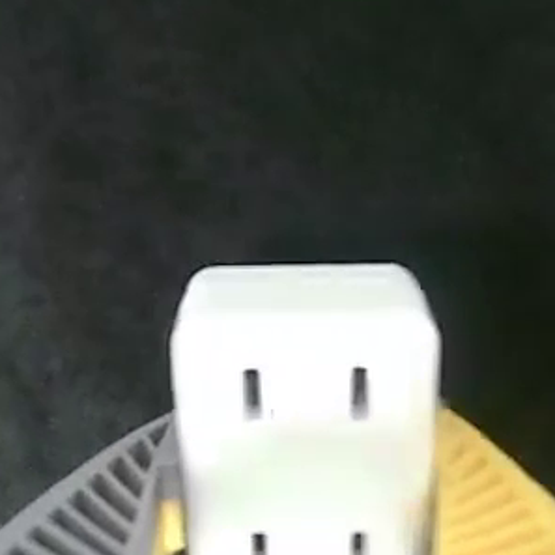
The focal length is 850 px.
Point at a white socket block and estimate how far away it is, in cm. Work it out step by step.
Location: (305, 339)
Opposite edges: (182, 468), (432, 468)
Size in the image = 432 - 182 = 250 px
True size ≈ 3.0 cm
Depth = focal length * true size / size in the image = 850 * 3.0 / 250 = 10.2 cm
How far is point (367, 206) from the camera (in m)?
0.116
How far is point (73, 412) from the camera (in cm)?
12.8
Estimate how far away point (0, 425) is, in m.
0.130
